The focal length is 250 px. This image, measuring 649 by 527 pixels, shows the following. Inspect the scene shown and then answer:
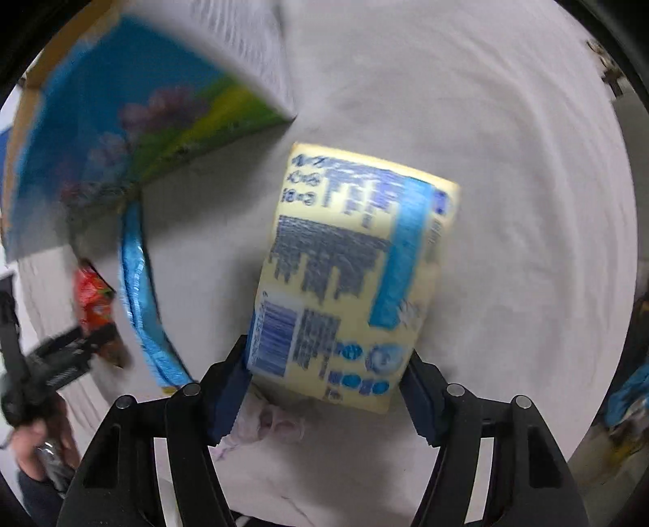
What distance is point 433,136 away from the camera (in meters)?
0.10

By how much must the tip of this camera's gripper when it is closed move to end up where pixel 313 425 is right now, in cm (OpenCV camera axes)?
(-0.9, 6.8, 2.2)

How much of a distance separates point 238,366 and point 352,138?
117 mm

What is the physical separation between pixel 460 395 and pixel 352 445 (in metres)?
0.12

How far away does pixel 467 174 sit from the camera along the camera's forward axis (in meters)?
0.10

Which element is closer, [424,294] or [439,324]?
[424,294]

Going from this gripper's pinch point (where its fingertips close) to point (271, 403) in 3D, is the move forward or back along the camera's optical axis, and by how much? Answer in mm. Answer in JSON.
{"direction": "forward", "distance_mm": 23}

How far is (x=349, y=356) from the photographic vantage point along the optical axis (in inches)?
3.32

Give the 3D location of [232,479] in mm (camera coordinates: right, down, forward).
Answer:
(-99, 220, 188)

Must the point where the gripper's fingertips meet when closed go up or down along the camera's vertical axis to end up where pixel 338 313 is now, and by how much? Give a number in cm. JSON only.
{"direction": "up", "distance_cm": 2.4}

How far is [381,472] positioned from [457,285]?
16.0cm

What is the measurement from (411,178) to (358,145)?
0.05 metres

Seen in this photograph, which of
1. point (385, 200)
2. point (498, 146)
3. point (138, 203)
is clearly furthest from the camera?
point (138, 203)

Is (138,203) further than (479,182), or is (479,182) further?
(138,203)

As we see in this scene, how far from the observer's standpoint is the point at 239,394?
0.09 metres

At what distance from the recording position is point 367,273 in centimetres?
7.9

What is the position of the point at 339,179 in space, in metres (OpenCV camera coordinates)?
(0.005, -0.030, 0.076)

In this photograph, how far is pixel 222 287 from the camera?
0.14 m

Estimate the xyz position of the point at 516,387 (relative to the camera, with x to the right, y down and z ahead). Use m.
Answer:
(0.124, 0.073, 0.114)

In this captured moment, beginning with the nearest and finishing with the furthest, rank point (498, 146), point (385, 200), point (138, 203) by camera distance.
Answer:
1. point (385, 200)
2. point (498, 146)
3. point (138, 203)

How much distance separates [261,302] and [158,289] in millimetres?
114

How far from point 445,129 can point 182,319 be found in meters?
0.20

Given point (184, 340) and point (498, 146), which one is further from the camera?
point (184, 340)

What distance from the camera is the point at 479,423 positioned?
0.180 feet

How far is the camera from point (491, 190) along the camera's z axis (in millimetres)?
100

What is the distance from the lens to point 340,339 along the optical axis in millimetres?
84

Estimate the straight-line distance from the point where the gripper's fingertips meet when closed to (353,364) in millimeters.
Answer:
46
